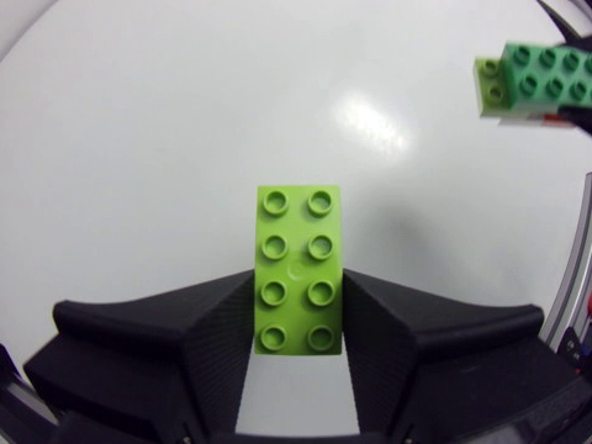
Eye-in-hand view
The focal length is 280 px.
open gripper how much for the lime brick at (299, 268)? approximately 1.2 inches
What's the z-distance of the lime brick at (299, 268) from the camera? approximately 3.8 inches
